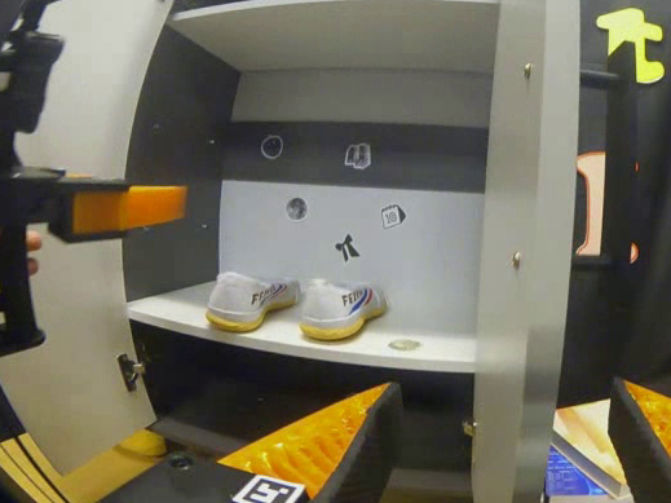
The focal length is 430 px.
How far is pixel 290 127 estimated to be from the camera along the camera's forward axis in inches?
27.33

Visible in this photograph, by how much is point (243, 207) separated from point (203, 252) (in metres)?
0.117

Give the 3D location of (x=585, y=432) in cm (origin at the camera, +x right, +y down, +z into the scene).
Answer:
(38.2, 37.0, 54.5)

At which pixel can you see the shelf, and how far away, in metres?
[353, 351], 0.432 metres

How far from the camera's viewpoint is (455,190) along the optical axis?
62.9 cm

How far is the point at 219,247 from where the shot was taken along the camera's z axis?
2.509 ft

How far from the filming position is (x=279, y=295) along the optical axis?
1.815ft

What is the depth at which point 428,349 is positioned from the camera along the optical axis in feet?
1.396

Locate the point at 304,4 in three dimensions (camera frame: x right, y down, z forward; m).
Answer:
(-0.073, -0.336, 0.433)

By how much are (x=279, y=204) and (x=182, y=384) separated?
0.389 meters

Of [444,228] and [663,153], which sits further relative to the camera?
[663,153]

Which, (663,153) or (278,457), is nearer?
(278,457)

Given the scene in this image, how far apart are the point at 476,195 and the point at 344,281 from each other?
0.900 ft

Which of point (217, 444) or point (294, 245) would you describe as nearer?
point (217, 444)

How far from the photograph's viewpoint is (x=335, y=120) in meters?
0.670

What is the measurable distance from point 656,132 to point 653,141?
3.2 cm

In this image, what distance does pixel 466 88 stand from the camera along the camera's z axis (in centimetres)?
60.2

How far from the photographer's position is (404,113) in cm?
63.6
